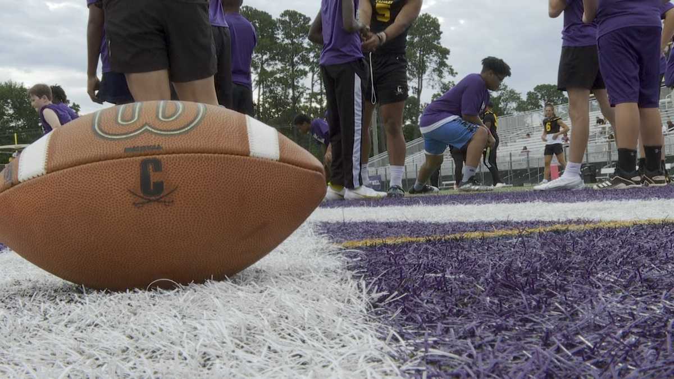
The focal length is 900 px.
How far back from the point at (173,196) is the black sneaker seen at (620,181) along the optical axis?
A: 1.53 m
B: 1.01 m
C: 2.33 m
C

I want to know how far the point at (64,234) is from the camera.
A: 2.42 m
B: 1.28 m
A

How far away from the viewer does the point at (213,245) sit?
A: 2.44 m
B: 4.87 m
A

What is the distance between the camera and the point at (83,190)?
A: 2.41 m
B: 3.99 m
A

